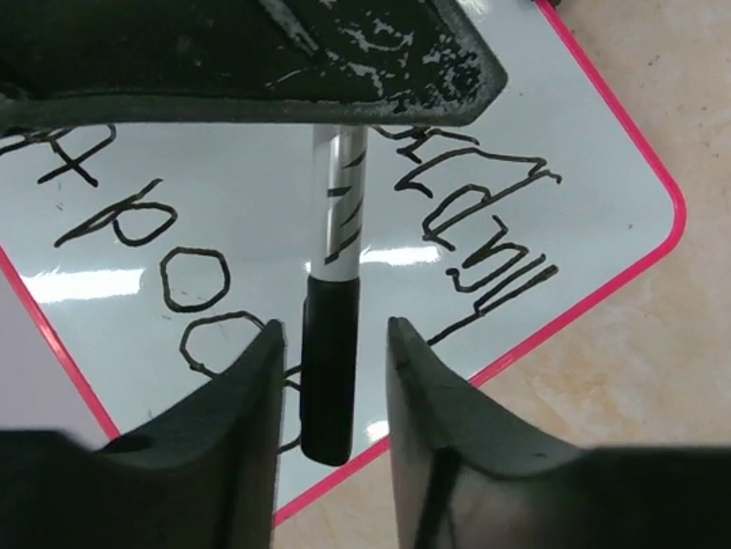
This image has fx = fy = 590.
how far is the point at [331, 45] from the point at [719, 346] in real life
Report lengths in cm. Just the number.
33.2

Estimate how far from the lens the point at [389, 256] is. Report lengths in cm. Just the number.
28.5

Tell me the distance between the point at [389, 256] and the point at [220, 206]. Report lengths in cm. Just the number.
8.6

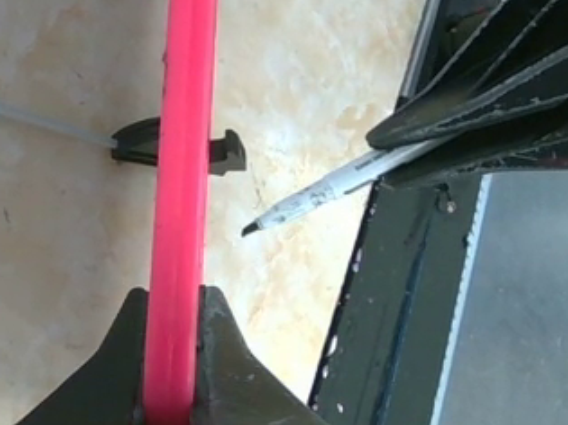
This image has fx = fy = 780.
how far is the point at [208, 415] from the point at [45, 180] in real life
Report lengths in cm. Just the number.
29.9

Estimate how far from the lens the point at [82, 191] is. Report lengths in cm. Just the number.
38.1

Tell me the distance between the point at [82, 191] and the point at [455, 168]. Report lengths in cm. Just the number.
19.1

